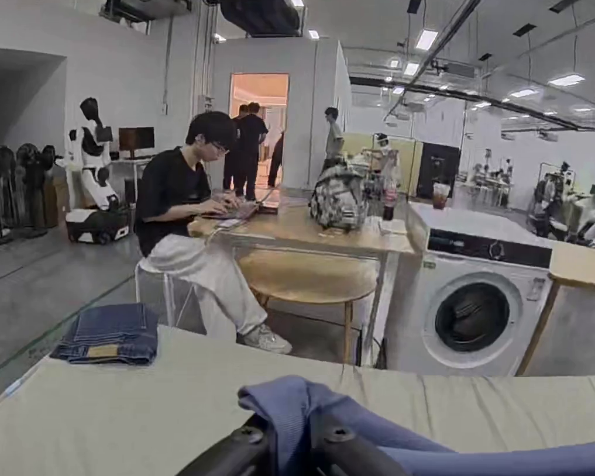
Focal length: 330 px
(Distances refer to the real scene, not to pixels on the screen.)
Please compute the straight-line distance between the spot at <409, 153> and the spot at <82, 171>. Answer: approximately 6.6 m
distance from camera to the spot at <230, 7>? Answer: approximately 4.4 m
Is the gap between the camera and the spot at <409, 153> smaller than 6 m? Answer: no
Of the two, the spot at <383, 393> and the spot at <442, 218>, which one is farther back? Answer: the spot at <442, 218>
the spot at <160, 145> or the spot at <82, 171> nearer to camera Answer: the spot at <82, 171>
depth from camera for the spot at <175, 299> Answer: approximately 1.7 m
